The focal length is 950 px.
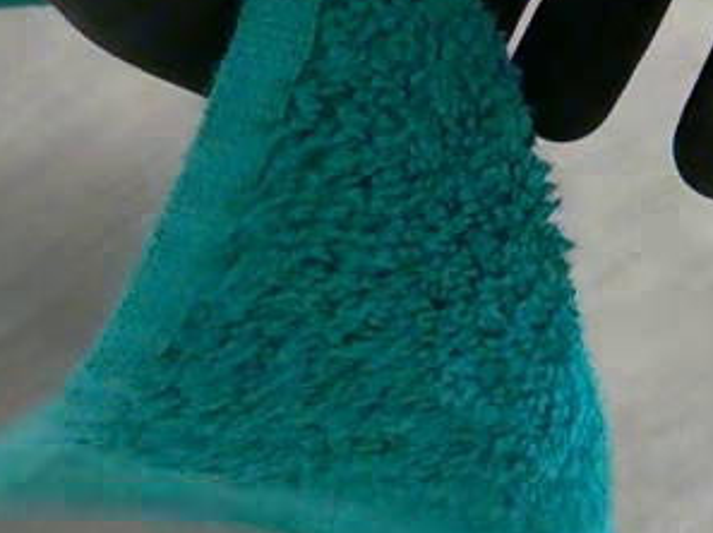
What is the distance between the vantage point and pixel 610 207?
55.8 centimetres

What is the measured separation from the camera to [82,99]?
0.624 metres

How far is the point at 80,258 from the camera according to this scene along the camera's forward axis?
609 mm

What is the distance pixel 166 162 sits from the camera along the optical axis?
2.002 ft

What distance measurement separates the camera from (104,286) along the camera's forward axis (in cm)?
60.3

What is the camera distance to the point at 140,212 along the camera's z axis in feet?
1.991

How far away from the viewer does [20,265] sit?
61.5 cm
